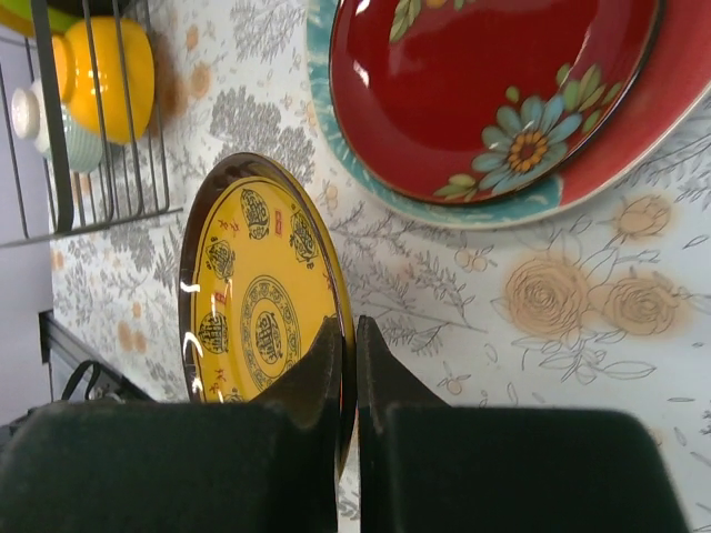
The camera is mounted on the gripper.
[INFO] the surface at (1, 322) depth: 0.685 m
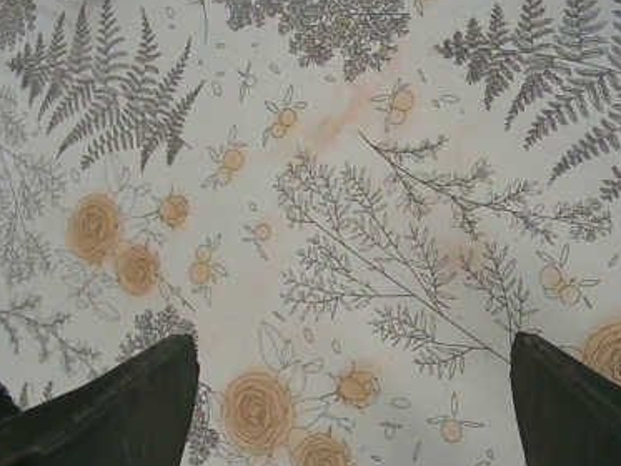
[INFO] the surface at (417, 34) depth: 0.304 m
